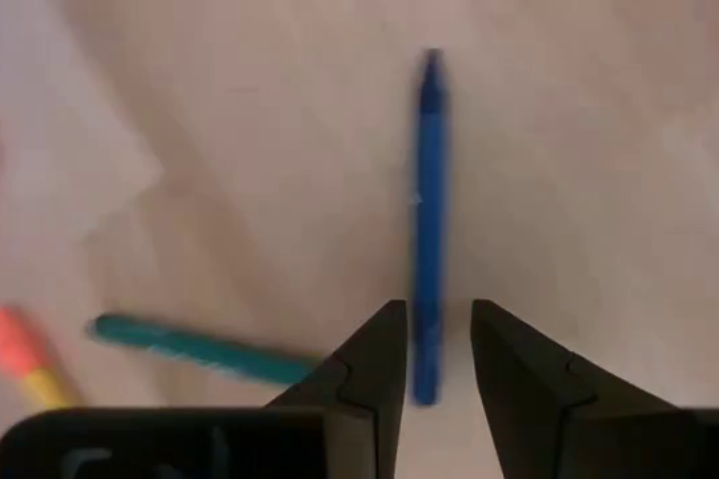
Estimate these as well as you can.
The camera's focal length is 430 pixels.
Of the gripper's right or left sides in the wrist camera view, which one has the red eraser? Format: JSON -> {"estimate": "left"}
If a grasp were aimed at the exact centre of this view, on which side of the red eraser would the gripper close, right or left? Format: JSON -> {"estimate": "right"}
